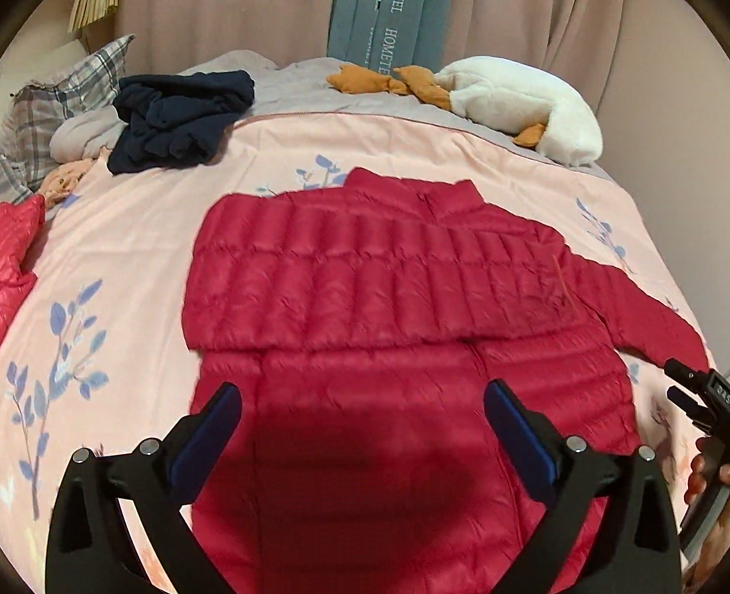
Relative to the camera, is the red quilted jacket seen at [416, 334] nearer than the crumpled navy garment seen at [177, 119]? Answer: Yes.
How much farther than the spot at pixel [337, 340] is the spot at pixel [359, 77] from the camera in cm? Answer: 43.0 cm.
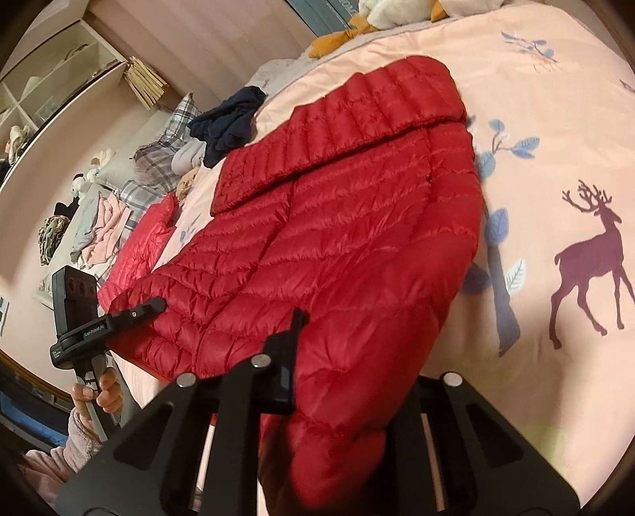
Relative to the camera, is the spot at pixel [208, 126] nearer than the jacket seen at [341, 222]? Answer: No.
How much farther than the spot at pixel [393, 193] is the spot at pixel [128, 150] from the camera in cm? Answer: 89.3 cm.
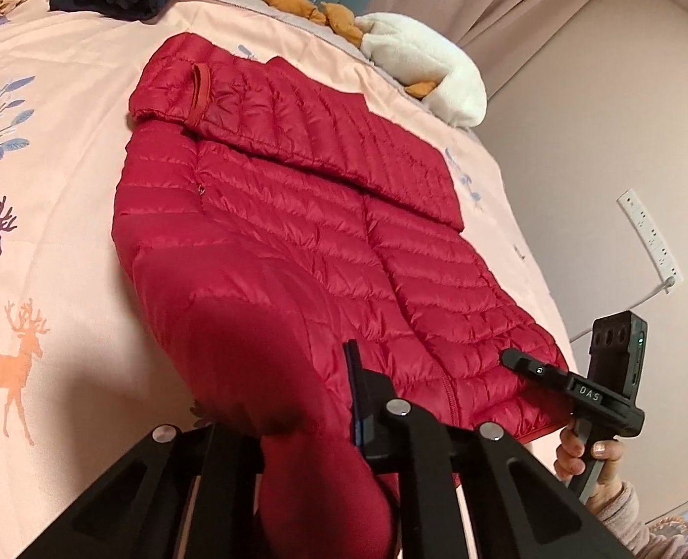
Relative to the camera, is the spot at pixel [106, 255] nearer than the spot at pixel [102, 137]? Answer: Yes.
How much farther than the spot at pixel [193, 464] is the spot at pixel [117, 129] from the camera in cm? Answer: 12.4 cm.
